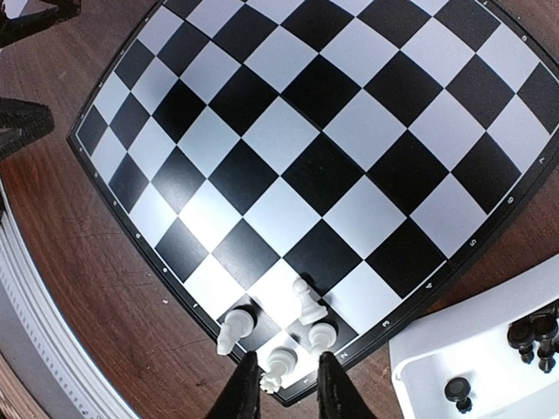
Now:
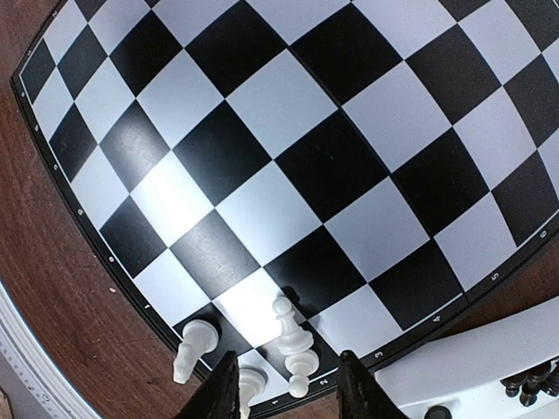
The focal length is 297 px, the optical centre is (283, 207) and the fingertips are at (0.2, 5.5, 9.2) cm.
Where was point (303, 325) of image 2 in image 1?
[319, 302]
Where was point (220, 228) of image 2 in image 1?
[248, 232]
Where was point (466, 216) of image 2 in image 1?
[433, 195]
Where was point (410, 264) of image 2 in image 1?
[395, 241]
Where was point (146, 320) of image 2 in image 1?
[195, 318]
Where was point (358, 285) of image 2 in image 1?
[356, 262]
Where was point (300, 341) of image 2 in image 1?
[315, 311]
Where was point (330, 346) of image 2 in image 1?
[344, 320]
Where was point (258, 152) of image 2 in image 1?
[269, 172]
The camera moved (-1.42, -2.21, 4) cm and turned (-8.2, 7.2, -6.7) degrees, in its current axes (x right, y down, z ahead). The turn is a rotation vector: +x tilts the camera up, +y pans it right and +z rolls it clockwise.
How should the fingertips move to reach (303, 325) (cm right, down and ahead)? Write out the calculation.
Match in image 1: (319, 302)
Lens distortion: small
With the camera's turn undone = (319, 302) rotated by (8.2, -7.2, 6.7) degrees = (272, 258)
Disparity in y = 258 − 325 = -67 px
Pixels from centre = 258 − 207 = 51 px
Depth = (focal length × move down − pixels from centre × move ahead) ÷ disparity = (297 × (-2.21) − 51 × 4) ÷ (-67) = (-656.37 − 204) ÷ (-67) = -860.37 ÷ (-67) = 12.8 cm
Right of the camera ≈ 0.9 cm
Down from the camera ≈ 5.4 cm
From the fingertips = (right, down, depth) − fingertips = (0.9, 5.4, 12.8) − (0.2, 5.5, 9.2) = (0.7, -0.1, 3.6) cm
If I closed now, would that point be between the fingertips? no
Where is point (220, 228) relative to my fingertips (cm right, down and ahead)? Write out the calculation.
Match in image 1: (248, 232)
Lens distortion: small
With the camera's turn undone = (248, 232) rotated by (8.2, -7.2, 6.7) degrees = (209, 183)
Disparity in y = 183 − 228 = -45 px
Pixels from centre = 183 − 207 = -24 px
Depth = (focal length × move down − pixels from centre × move ahead) ÷ disparity = (297 × (-2.21) − (-24) × 4) ÷ (-45) = (-656.37 − (-96)) ÷ (-45) = -560.37 ÷ (-45) = 12.5 cm
Right of the camera = (x − centre x) × depth ÷ focal length = (220 − 283) × 12.5 ÷ 297 = -2.7 cm
Down from the camera = (y − centre y) × depth ÷ focal length = (228 − 207) × 12.5 ÷ 297 = 0.9 cm
From the fingertips = (right, down, depth) − fingertips = (-2.7, 0.9, 12.5) − (0.2, 5.5, 9.2) = (-2.9, -4.6, 3.3) cm
If I closed now, would that point be between the fingertips? no
